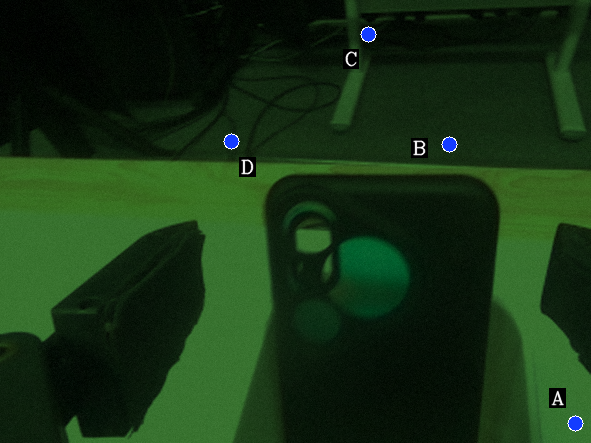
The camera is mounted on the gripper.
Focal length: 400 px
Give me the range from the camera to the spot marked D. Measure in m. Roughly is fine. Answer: It's 1.5 metres away.
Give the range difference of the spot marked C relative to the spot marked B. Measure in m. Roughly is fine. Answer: Looks like 0.6 metres.
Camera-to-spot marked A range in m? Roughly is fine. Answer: About 0.2 metres.
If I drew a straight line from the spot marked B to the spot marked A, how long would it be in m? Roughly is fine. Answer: I'd say 1.2 metres.
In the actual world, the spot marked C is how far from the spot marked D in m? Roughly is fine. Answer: 0.9 metres
